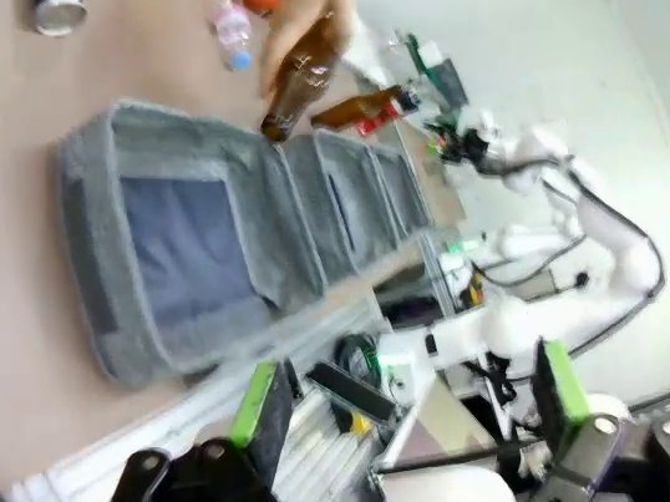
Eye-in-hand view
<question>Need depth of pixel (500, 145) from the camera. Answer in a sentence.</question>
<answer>Looking through the camera, pixel (500, 145) is about 111.5 centimeters away.</answer>
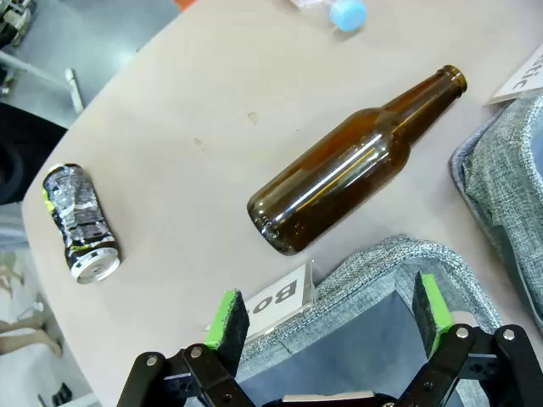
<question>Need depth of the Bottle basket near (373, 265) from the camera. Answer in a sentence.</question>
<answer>Looking through the camera, the Bottle basket near (373, 265) is about 16.0 centimeters away.</answer>
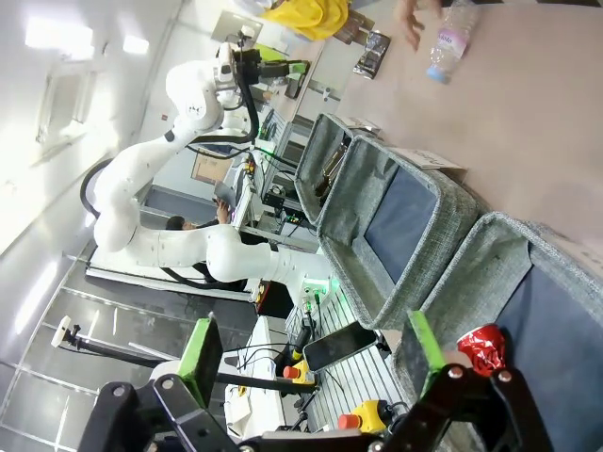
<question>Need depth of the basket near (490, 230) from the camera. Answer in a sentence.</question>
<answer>Looking through the camera, the basket near (490, 230) is about 31.2 centimeters away.</answer>
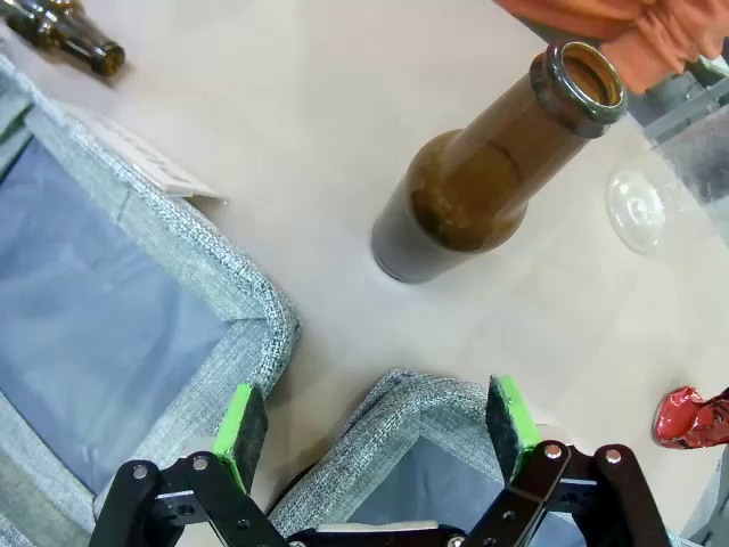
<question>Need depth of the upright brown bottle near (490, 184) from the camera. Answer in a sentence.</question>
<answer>Looking through the camera, the upright brown bottle near (490, 184) is about 14.0 centimeters away.</answer>
